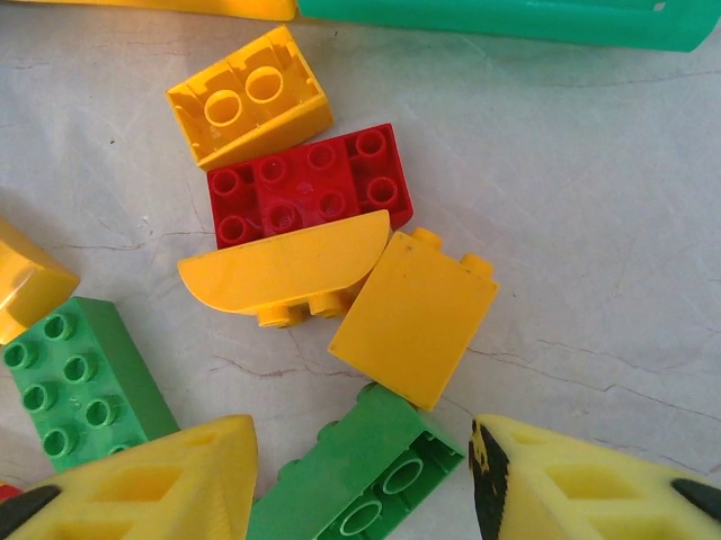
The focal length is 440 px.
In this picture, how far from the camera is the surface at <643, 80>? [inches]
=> 6.0
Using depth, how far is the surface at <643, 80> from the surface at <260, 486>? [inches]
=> 7.5
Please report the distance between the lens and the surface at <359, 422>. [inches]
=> 4.6
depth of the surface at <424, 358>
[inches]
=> 4.5
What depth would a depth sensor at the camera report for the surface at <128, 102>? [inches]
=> 7.1
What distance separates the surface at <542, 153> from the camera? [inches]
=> 6.0
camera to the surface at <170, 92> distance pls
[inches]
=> 5.9
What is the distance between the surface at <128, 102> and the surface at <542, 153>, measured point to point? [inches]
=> 6.4
